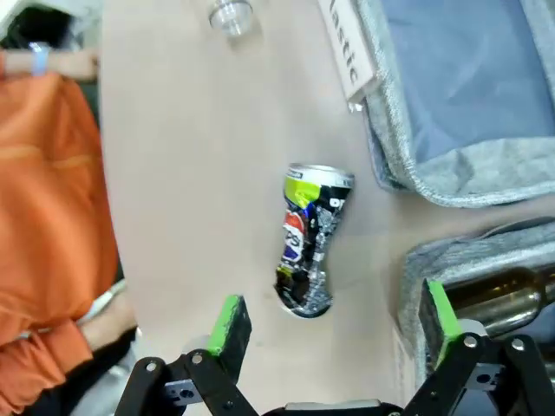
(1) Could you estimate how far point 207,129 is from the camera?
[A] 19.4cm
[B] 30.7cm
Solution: B
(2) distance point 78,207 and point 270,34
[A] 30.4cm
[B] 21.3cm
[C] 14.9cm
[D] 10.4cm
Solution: A
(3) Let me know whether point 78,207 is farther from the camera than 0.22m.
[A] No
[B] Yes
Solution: B
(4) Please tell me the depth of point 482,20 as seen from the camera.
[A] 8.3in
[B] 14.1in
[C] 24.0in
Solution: A
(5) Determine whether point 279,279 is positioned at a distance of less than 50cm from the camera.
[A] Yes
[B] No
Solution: A
